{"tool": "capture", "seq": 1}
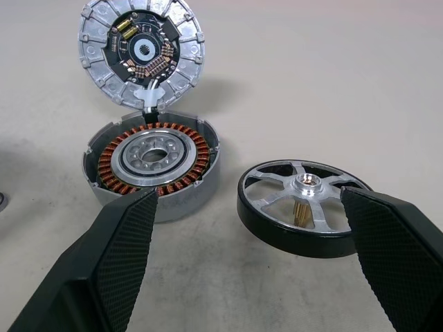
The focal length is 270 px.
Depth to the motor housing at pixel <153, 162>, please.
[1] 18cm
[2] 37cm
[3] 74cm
1
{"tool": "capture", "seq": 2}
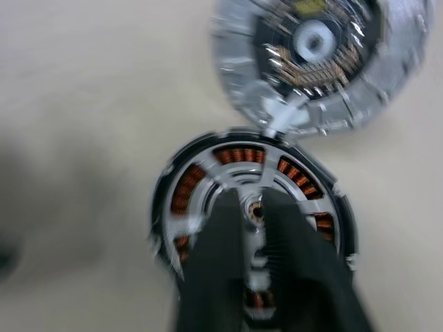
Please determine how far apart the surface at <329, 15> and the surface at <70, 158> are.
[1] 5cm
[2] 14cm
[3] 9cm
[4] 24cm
2
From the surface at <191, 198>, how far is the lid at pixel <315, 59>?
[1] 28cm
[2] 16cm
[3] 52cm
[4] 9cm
4
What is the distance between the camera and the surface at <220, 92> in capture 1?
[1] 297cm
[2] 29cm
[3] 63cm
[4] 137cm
2
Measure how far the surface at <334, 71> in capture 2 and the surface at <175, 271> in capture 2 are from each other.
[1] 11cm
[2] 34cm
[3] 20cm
1
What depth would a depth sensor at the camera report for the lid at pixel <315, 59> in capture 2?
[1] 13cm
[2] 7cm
1
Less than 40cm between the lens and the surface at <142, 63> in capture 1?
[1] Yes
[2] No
1
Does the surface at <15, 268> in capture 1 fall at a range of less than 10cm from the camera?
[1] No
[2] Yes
1
